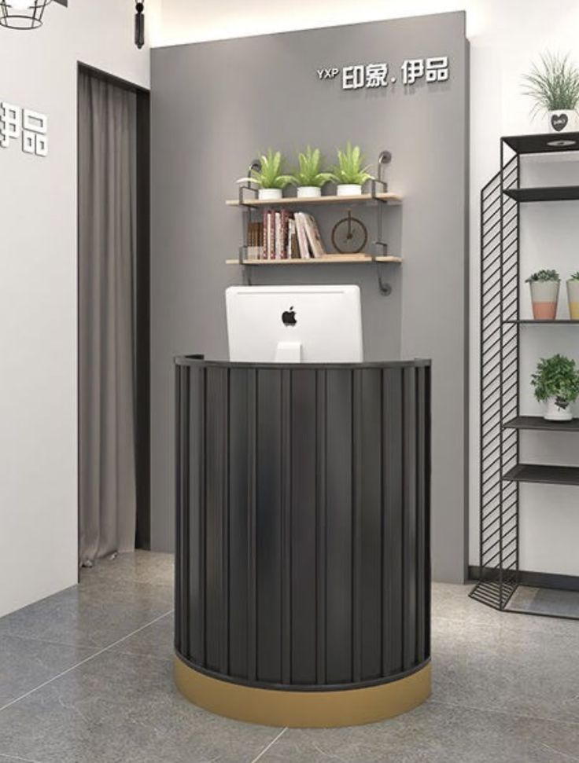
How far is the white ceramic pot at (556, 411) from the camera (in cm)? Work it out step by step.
Endpoints: (543, 413), (573, 413)
True size ≈ 13.8 cm
Apparent size = 573 - 543 = 30 px
Focal length ≈ 980 px
Distance from the camera = focal length × true size / apparent size = 980 × 13.8 / 30 = 450.8 cm
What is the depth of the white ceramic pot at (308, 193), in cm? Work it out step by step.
Endpoints: (296, 192), (321, 192)
True size ≈ 12.6 cm
Apparent size = 321 - 296 = 25 px
Distance from the camera = focal length × true size / apparent size = 980 × 12.6 / 25 = 493.9 cm
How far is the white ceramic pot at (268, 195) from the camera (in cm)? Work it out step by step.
Endpoints: (257, 194), (282, 194)
True size ≈ 13.0 cm
Apparent size = 282 - 257 = 25 px
Distance from the camera = focal length × true size / apparent size = 980 × 13.0 / 25 = 509.6 cm
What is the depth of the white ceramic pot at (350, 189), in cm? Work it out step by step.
Endpoints: (336, 190), (362, 190)
True size ≈ 12.9 cm
Apparent size = 362 - 336 = 26 px
Distance from the camera = focal length × true size / apparent size = 980 × 12.9 / 26 = 486.2 cm
